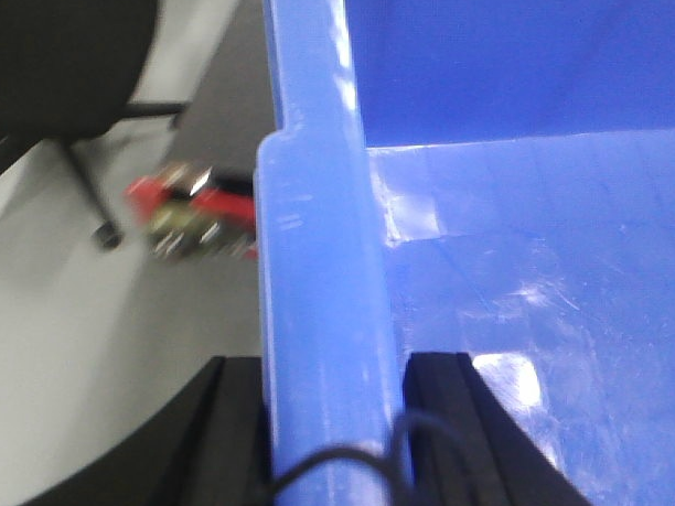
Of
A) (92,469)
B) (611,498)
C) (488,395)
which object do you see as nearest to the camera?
(92,469)

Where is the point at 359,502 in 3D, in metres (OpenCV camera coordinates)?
(0.003, 0.038, 0.085)

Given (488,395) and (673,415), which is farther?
(673,415)

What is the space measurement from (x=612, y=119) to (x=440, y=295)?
0.462ft

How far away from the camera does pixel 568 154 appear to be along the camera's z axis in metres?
0.311

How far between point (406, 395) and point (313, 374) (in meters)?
0.018

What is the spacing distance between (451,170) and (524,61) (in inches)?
2.84

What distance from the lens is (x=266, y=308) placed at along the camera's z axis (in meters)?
0.101

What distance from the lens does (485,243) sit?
0.293 metres

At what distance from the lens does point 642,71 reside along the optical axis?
26.3cm

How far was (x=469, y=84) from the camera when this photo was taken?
0.859 feet

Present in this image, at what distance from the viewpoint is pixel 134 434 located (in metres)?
0.082

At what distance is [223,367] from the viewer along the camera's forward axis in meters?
0.101

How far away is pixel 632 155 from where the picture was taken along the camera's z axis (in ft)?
1.024

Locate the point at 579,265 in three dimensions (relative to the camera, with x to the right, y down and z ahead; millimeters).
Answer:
(128, 6, 291)

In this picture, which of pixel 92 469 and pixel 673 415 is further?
pixel 673 415

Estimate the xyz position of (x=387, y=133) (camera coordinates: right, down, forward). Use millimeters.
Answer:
(28, -66, 297)

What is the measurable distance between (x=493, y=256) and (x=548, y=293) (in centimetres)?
3.3

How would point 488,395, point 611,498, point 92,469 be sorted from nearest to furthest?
point 92,469
point 488,395
point 611,498

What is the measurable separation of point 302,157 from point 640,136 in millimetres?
287

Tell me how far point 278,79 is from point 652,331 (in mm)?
253

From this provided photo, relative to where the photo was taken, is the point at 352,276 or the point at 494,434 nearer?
the point at 494,434

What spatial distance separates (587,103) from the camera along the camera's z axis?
28.7cm
